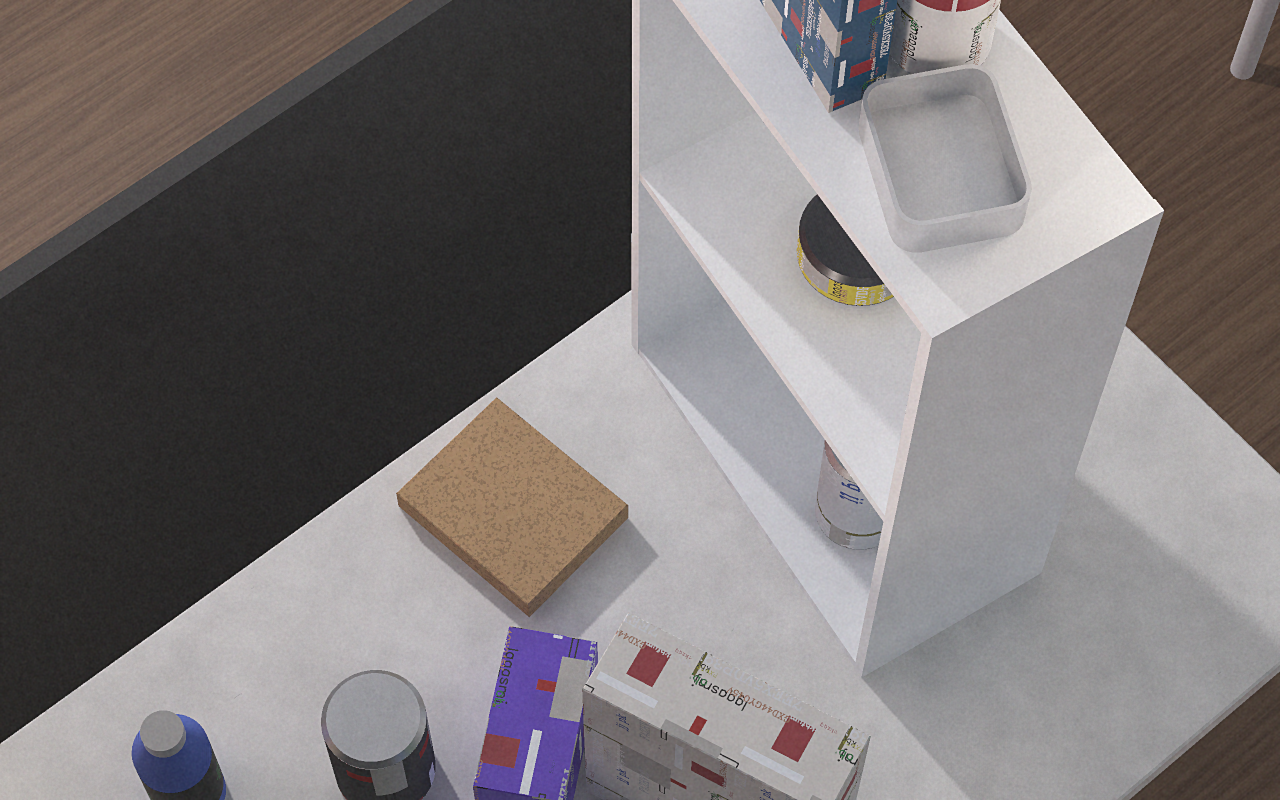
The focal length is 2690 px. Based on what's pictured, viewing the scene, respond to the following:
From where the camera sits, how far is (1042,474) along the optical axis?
1859 millimetres

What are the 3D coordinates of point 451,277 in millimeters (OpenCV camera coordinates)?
(-176, -114, 2502)

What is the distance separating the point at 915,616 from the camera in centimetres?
196.5

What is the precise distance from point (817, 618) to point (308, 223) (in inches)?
22.06

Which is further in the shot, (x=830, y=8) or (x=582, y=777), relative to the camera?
(x=582, y=777)

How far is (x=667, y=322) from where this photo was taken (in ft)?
6.968

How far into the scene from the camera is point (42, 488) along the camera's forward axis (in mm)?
2272

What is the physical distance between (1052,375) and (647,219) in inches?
15.04

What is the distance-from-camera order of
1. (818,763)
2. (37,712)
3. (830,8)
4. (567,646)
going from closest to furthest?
(830,8), (818,763), (567,646), (37,712)

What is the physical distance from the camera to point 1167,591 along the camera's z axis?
204.8 cm

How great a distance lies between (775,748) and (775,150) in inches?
16.92

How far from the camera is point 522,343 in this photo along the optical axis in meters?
2.717

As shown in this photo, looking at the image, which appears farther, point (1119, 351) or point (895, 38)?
point (1119, 351)

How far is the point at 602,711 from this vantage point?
71.07 inches

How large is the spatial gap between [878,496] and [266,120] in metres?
0.614

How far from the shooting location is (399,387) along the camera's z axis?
2.598 metres

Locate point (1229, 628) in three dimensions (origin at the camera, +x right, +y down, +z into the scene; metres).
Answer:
(0.446, 0.173, 2.034)
